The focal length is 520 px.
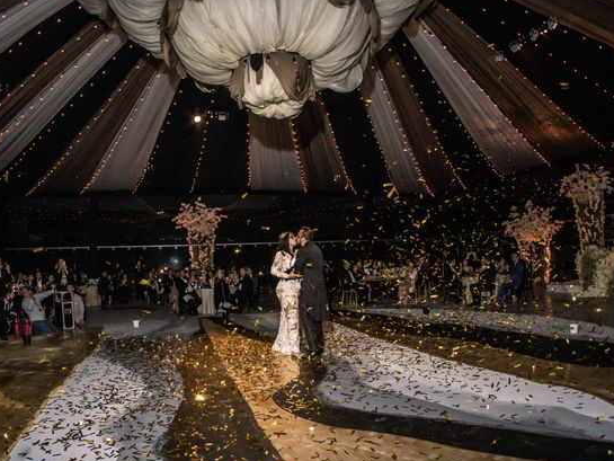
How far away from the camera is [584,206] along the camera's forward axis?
1217 centimetres

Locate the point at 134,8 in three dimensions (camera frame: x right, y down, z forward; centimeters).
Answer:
(-139, -178, 423)

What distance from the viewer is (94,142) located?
10495mm

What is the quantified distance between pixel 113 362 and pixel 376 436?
150 inches

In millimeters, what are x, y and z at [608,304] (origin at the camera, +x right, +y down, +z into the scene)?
(5942, 1467, 10362)

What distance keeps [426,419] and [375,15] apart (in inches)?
130

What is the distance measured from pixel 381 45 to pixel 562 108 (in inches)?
190

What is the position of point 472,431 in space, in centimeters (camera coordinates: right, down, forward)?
(109, 133, 345)

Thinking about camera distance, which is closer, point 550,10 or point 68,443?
point 68,443

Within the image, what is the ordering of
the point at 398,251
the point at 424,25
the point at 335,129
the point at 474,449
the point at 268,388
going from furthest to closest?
the point at 398,251 → the point at 335,129 → the point at 424,25 → the point at 268,388 → the point at 474,449

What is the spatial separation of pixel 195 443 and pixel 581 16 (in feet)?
17.8

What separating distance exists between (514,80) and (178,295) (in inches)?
313

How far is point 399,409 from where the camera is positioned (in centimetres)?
394

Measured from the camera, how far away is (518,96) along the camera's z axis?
823 cm

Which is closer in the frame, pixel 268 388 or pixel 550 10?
pixel 268 388

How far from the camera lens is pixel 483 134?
9.82m

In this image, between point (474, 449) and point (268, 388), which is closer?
point (474, 449)

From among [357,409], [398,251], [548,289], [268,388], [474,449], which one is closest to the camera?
[474,449]

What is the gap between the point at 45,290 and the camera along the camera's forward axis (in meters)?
10.2

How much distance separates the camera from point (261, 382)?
16.0 feet

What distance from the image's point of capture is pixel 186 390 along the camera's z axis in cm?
466

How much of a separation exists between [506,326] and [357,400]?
15.5ft

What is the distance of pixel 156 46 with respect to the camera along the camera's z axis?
485 centimetres
